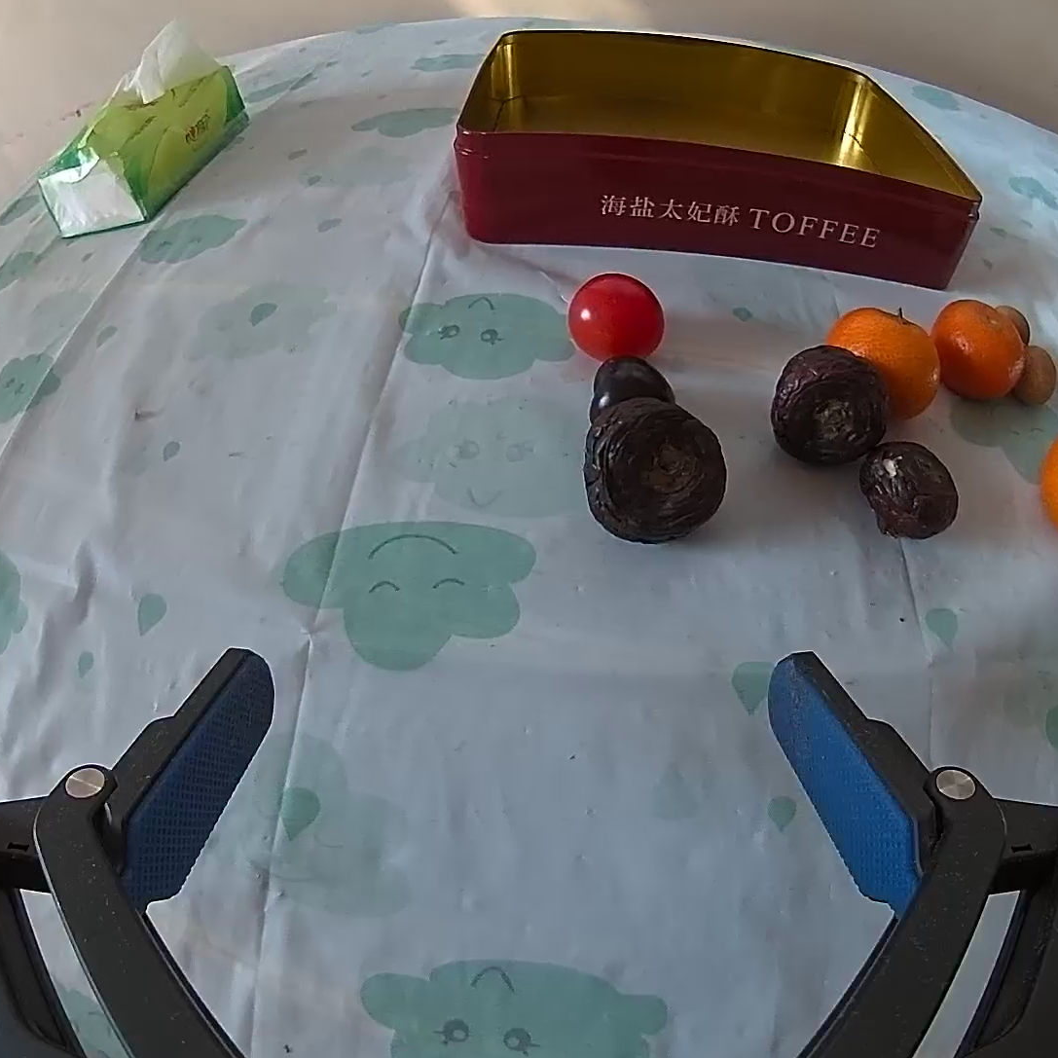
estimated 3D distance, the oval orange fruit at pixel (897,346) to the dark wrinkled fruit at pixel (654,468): 4 in.
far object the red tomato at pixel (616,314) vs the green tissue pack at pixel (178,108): The green tissue pack.
